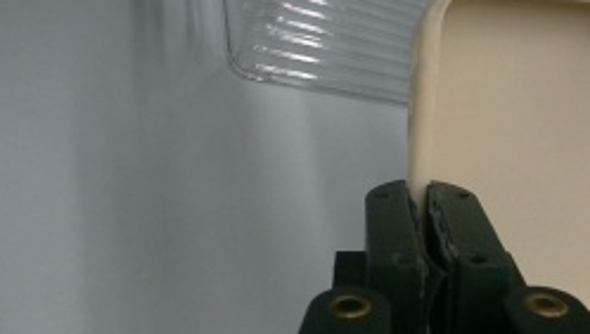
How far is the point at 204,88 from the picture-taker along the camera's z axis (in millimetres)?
215

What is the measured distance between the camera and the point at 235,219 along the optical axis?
19.0 cm

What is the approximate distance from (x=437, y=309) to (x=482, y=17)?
0.054 metres

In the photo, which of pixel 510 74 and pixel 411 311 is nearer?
pixel 411 311

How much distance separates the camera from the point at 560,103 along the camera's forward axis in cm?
9.4

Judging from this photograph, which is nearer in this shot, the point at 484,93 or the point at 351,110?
the point at 484,93

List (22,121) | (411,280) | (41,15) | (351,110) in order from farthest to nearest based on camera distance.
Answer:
(351,110) > (41,15) > (22,121) > (411,280)

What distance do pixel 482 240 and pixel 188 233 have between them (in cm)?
12.7

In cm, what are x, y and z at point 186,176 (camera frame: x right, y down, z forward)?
(-3.8, 0.4, 19.2)

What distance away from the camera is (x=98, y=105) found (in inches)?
7.62

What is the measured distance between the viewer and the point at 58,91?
19.0cm

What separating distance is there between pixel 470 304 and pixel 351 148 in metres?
0.165

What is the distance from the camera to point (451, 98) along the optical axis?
9.6 centimetres

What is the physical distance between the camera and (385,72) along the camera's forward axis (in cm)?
25.2

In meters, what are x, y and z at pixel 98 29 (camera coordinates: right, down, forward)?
(-0.073, -0.051, 0.209)

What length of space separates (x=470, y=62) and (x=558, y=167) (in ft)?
0.087

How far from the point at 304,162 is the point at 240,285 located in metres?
0.061

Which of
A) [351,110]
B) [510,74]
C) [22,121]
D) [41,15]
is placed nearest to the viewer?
[510,74]

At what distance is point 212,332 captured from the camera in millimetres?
167

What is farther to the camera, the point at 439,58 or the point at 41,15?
the point at 41,15

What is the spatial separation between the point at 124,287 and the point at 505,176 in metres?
0.120

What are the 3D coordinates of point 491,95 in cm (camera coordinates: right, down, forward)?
(3.8, -1.4, 9.5)

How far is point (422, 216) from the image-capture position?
0.292ft
